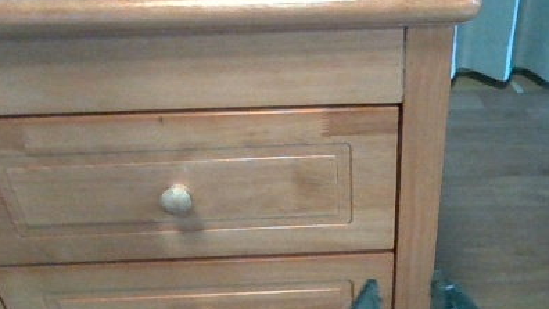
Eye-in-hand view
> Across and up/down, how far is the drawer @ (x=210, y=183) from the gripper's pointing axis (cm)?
12.8 to the left, then 17.4 down
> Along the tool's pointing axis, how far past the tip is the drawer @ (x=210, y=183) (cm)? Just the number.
32.0
